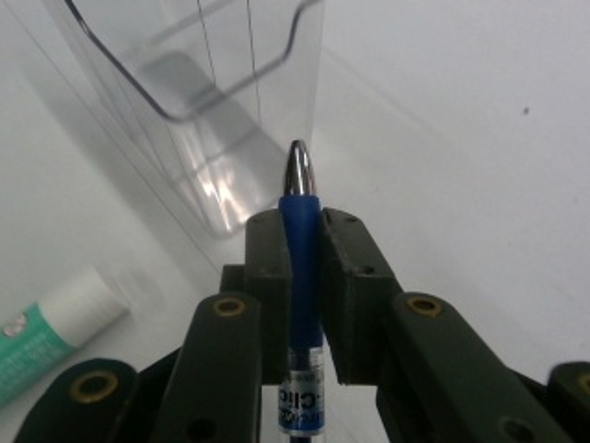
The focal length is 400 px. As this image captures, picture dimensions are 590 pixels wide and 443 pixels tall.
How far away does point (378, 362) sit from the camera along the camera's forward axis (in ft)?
0.250

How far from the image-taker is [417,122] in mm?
226

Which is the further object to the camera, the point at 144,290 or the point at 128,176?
the point at 128,176

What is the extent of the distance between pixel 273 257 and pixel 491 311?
0.136 meters

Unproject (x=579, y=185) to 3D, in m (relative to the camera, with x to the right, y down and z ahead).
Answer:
(0.141, -0.018, 0.210)

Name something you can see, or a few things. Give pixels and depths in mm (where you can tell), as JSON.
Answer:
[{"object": "clear plastic box", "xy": [198, 83]}, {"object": "blue pen", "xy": [299, 242], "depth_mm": 97}]

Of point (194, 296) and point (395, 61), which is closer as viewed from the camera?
point (194, 296)

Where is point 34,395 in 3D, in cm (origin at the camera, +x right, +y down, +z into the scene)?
(-10.9, 7.3, 15.8)

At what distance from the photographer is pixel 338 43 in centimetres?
25.4

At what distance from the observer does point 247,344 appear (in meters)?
0.061

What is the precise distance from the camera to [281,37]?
0.256 metres

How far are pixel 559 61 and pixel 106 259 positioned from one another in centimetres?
27.8

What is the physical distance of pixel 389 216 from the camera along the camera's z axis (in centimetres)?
19.9

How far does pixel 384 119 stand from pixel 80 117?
0.175 m

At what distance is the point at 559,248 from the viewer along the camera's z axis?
194 mm

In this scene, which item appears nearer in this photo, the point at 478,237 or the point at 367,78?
the point at 478,237

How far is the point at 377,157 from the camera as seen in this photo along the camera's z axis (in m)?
0.215

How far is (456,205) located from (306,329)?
13.8 cm
